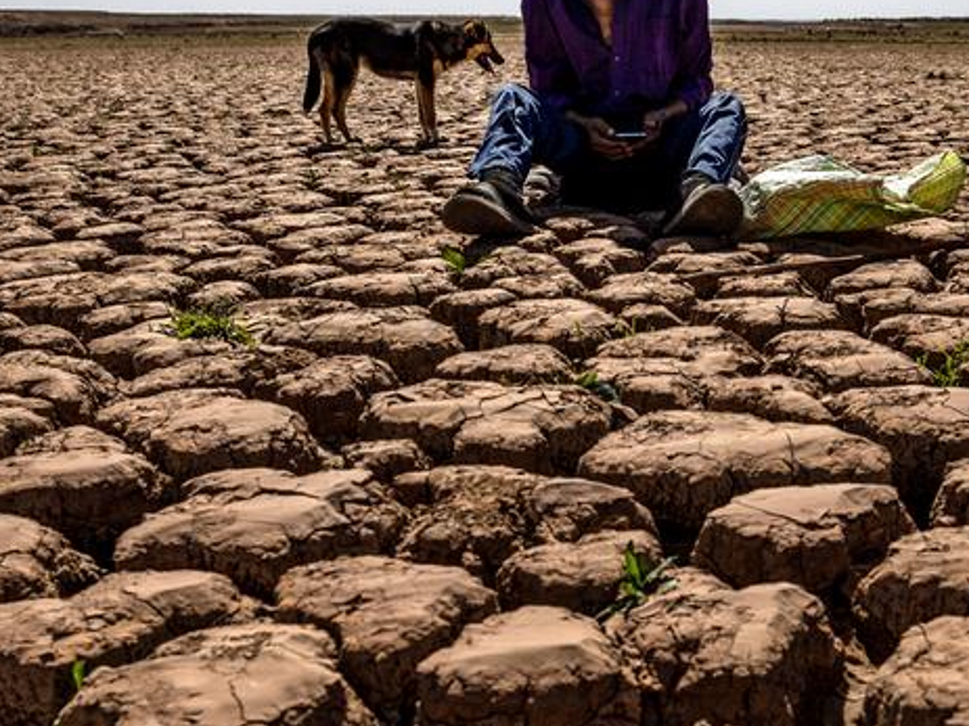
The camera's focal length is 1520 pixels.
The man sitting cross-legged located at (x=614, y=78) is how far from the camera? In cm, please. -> About 372.1cm
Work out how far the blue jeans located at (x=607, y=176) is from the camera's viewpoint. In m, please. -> About 3.840m
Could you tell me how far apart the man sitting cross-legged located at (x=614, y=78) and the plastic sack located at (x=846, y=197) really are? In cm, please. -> About 70.2cm
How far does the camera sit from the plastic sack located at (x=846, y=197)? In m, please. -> About 3.409m
